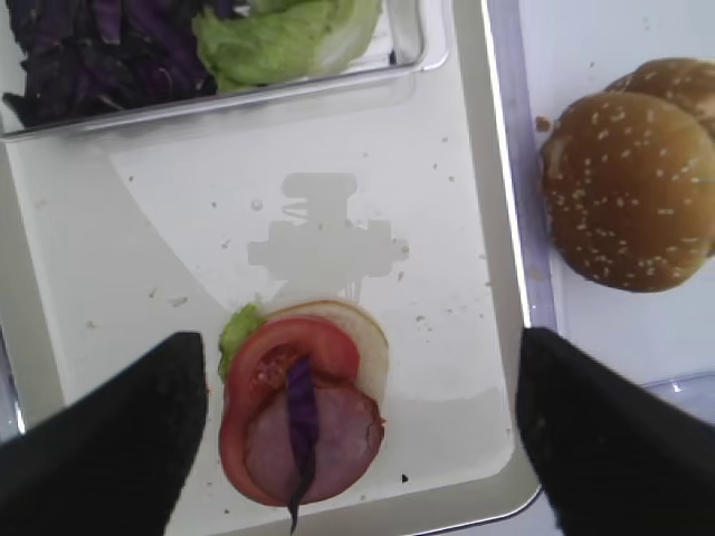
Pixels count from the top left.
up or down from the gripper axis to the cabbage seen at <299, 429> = down
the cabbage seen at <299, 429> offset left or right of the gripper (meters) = left: 0.027
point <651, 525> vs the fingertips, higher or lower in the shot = lower
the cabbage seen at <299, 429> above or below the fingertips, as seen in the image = below
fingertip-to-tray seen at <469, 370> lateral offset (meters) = right: 0.061
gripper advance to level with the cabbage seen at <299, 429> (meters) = 0.103
